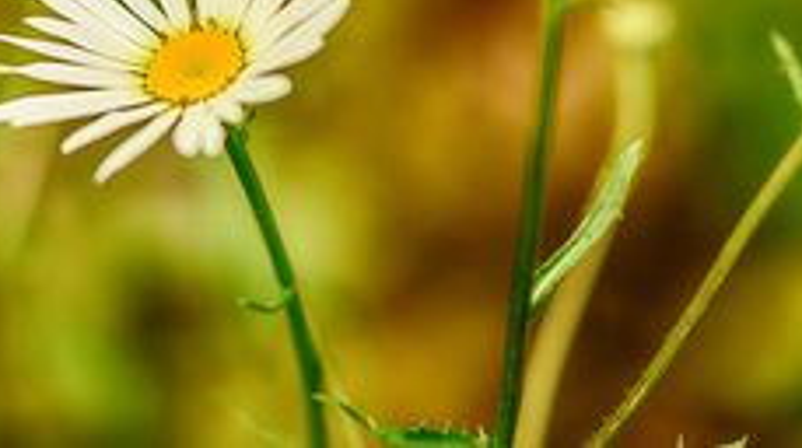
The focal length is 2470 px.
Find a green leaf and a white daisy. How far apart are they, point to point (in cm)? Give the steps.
Green leaf: pixel (590, 225), depth ≈ 22.2 cm
White daisy: pixel (173, 36), depth ≈ 22.9 cm
Offset in the image plane ≈ 4.2 cm
Depth offset = 22.9 - 22.2 = 0.7 cm
Straight-line distance = √(offset in the image plane² + depth offset²) = √(4.2² + 0.7²) = 4.3 cm
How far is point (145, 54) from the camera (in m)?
0.228
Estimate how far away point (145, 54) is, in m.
0.228
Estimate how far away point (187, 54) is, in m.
0.226
